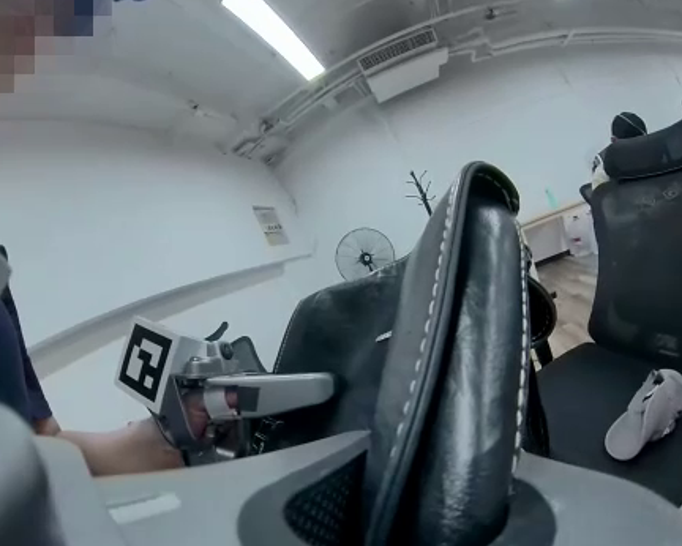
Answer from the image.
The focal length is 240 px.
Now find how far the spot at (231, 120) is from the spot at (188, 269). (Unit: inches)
66.4 in
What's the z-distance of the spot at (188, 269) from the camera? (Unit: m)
2.012 m
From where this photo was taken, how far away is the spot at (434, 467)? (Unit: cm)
5.9 cm
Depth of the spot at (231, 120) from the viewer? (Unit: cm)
250.4 cm
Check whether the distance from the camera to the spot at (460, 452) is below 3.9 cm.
nope
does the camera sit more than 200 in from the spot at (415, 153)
nope
